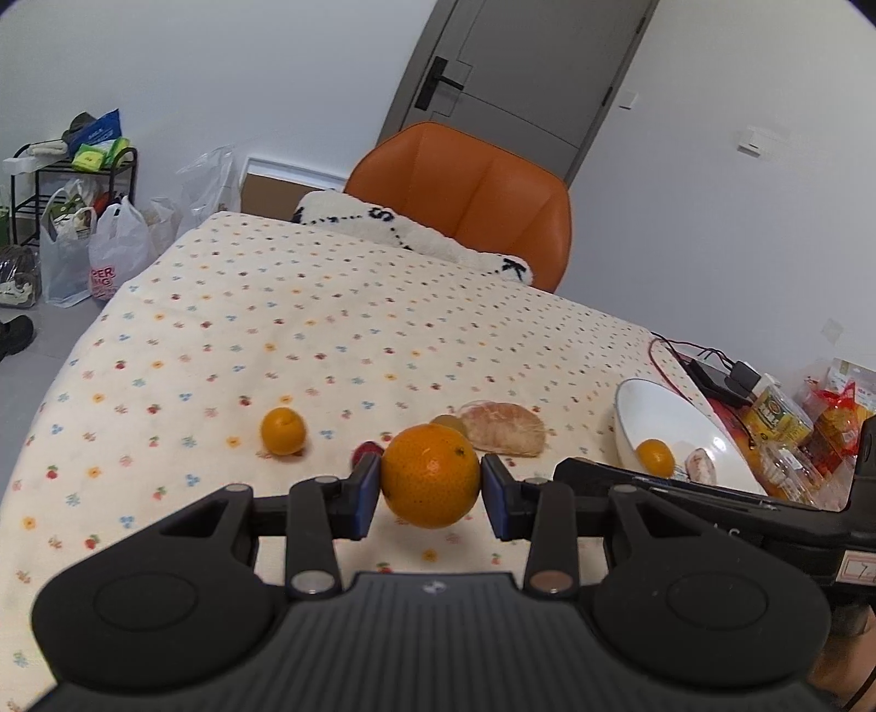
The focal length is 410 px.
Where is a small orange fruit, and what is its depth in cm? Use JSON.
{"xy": [430, 470], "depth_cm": 13.6}
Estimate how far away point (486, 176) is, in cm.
79.9
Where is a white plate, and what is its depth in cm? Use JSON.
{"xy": [649, 409], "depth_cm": 36.8}
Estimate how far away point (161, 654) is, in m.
0.036
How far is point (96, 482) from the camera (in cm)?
14.1
